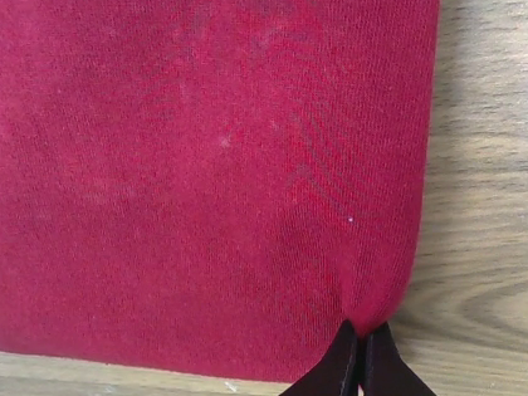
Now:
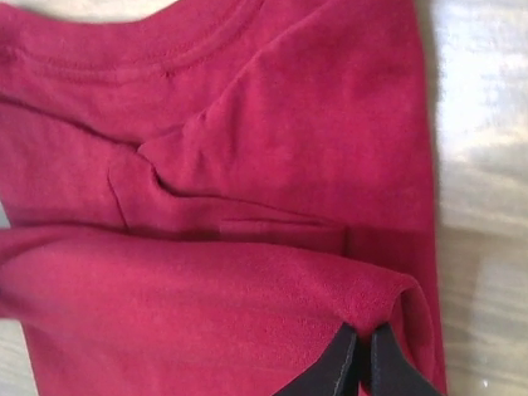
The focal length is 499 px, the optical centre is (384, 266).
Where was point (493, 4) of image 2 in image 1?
out of view
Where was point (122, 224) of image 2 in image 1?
out of view
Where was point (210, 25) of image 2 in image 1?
out of view
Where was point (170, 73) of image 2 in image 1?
out of view
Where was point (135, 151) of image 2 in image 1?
out of view
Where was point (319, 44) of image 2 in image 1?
out of view
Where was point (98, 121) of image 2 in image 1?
out of view
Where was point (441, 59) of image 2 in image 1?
out of view
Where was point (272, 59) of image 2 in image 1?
out of view
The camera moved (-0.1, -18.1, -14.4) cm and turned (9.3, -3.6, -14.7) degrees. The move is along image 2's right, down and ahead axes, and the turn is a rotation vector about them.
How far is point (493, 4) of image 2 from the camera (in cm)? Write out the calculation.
In image 1: out of view, so can't triangulate
Estimated depth ≈ 15.8 cm
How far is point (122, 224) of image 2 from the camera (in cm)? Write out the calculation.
In image 1: out of view, so can't triangulate
Estimated depth ≈ 23.8 cm
